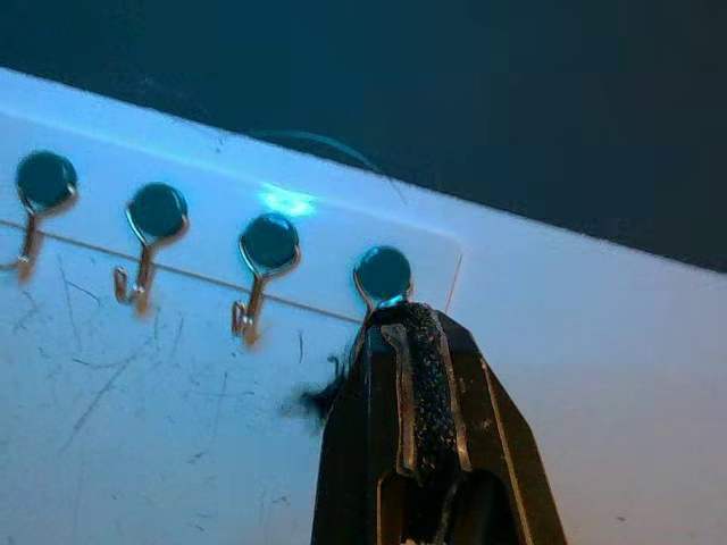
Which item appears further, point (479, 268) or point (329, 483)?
point (479, 268)

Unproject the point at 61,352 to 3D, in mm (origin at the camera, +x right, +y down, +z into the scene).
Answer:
(-108, 31, 164)

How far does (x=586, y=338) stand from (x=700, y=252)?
50 mm

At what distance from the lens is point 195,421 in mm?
163

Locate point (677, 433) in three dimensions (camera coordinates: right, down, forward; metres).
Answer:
(0.108, 0.057, 0.159)

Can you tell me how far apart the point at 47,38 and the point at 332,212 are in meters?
0.12

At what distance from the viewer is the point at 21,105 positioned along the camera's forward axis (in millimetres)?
165

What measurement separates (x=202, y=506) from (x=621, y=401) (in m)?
0.15

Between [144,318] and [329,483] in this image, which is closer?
[329,483]

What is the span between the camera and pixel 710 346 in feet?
0.53

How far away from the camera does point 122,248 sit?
0.537ft

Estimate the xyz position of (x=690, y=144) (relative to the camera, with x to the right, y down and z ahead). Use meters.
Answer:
(0.115, -0.043, 0.162)

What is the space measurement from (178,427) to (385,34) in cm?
15.8

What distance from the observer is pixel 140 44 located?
16.6cm

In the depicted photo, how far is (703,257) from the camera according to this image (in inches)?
6.35

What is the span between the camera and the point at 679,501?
158 mm

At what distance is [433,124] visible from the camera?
163mm

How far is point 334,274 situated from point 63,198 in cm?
9.9

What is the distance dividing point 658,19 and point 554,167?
6.4cm

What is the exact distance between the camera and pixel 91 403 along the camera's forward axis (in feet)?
0.54
